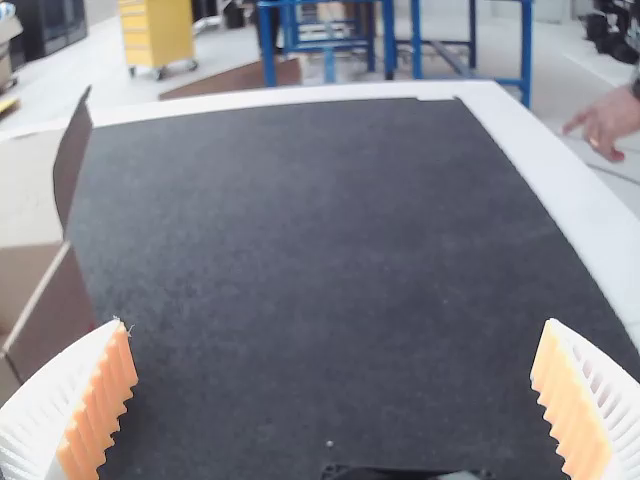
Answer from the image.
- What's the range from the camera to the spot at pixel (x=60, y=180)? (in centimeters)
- Around 33.9 centimeters
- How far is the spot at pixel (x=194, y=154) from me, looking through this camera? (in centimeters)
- Around 76.3 centimeters
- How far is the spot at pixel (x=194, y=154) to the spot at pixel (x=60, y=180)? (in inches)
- Around 17.1 inches
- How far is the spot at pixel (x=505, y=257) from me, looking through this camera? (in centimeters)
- Around 48.5 centimeters
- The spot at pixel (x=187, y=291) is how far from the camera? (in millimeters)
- Around 470 millimeters
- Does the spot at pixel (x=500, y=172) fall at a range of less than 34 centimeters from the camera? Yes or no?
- No
